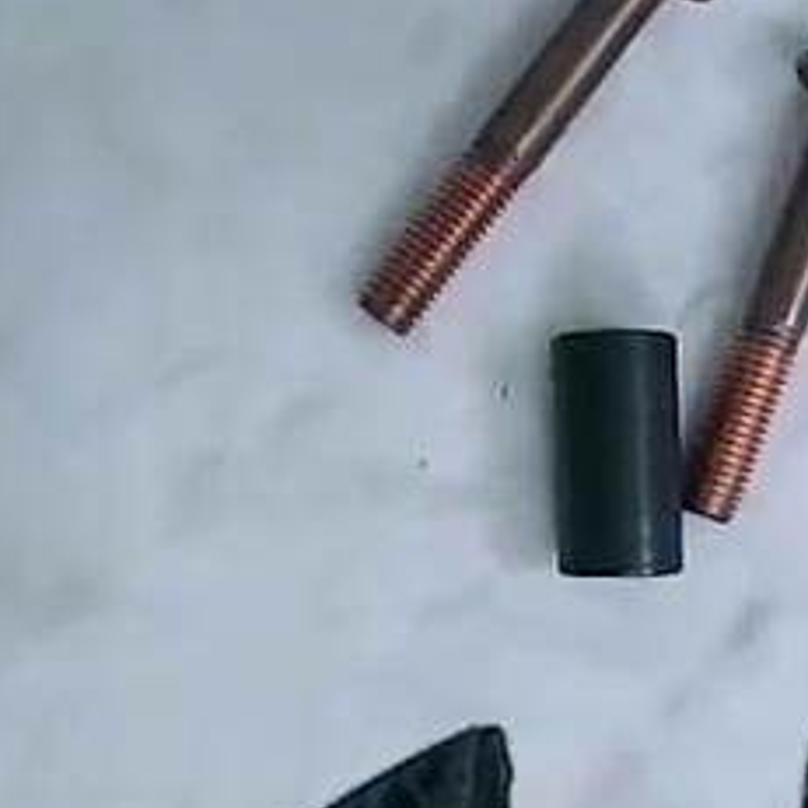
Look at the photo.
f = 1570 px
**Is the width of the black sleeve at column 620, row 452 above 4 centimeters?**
no

